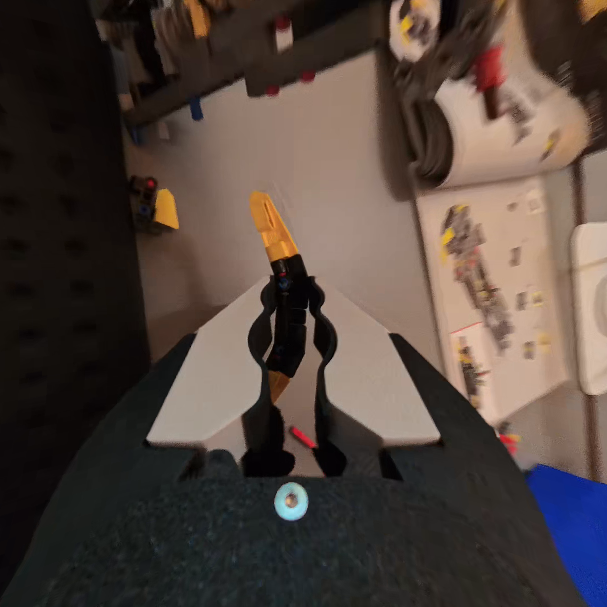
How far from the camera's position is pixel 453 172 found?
0.747ft

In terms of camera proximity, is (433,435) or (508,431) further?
(508,431)

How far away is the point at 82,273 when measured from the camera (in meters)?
0.142

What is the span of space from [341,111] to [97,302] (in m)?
0.227

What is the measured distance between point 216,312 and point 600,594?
0.339 m

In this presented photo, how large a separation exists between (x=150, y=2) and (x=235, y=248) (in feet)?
0.397

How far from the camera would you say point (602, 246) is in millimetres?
391

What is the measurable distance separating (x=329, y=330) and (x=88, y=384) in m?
0.134

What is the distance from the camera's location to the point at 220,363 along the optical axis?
8.2 centimetres

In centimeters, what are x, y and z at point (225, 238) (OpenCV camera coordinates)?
(-5.5, -4.5, 19.2)

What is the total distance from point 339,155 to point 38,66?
18.5cm

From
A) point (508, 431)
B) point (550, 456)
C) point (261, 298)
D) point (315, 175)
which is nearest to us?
point (261, 298)

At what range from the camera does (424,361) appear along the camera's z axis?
0.279ft

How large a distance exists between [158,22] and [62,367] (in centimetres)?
16.7

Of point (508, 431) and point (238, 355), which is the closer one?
point (238, 355)

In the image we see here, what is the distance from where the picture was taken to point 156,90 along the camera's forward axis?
14.6cm

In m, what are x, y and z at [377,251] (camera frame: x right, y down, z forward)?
(0.063, -0.045, 0.244)

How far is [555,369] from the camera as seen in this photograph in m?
0.345

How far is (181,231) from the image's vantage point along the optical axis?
18.0 cm

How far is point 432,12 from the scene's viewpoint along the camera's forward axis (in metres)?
0.268

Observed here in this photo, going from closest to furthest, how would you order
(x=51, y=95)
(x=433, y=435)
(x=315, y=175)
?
1. (x=433, y=435)
2. (x=51, y=95)
3. (x=315, y=175)

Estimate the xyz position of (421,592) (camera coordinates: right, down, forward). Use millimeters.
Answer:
(17, 41, 40)

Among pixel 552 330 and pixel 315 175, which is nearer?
pixel 315 175
